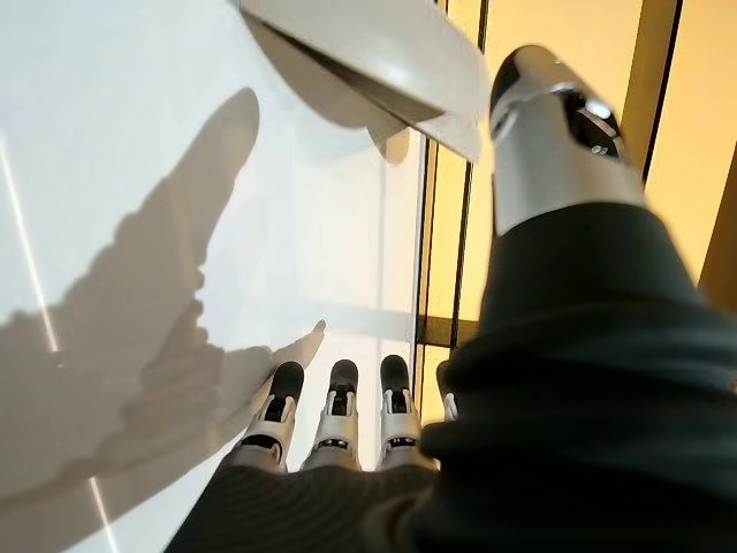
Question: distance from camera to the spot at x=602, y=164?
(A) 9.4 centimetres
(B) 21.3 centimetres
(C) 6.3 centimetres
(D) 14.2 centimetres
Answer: (C)

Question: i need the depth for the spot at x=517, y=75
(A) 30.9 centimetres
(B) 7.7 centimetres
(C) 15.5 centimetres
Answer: (B)

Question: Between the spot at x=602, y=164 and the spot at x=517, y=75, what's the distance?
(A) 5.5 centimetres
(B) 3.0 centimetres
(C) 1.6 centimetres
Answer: (B)

